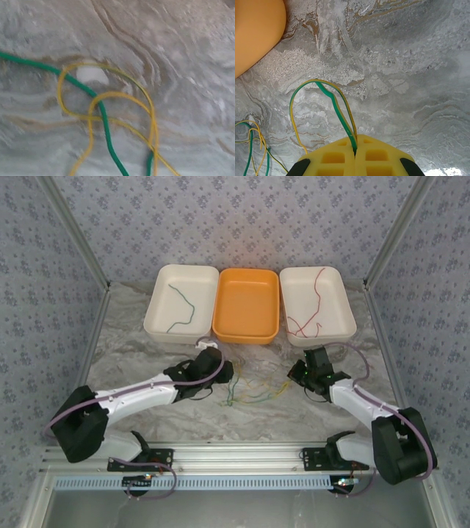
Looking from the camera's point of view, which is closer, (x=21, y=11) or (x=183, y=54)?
(x=21, y=11)

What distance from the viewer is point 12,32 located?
194 millimetres

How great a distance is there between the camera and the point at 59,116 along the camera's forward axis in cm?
19.0

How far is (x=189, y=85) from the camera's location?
0.225 m

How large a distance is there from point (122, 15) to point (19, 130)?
0.349ft

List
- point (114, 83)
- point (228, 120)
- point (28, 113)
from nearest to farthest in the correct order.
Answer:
point (28, 113)
point (114, 83)
point (228, 120)

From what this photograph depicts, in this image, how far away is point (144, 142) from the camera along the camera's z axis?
20.3 centimetres

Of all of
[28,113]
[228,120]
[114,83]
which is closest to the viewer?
[28,113]

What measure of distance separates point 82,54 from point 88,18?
0.027m

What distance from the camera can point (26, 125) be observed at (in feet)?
0.599

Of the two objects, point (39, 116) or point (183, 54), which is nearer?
point (39, 116)

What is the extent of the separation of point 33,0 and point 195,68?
0.411 feet

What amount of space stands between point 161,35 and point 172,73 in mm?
30

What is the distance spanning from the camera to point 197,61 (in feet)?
0.765

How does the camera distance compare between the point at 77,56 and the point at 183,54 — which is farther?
the point at 183,54

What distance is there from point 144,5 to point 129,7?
13 millimetres

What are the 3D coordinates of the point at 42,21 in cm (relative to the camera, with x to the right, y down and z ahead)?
(-4.9, -4.3, 20.2)

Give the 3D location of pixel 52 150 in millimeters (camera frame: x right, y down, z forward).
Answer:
(-39, 38, 183)

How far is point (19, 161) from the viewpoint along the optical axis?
6.94 inches

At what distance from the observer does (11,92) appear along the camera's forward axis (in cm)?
18.5

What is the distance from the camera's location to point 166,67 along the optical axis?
22.3 centimetres

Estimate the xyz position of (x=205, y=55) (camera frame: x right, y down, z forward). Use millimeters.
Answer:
(70, -26, 237)
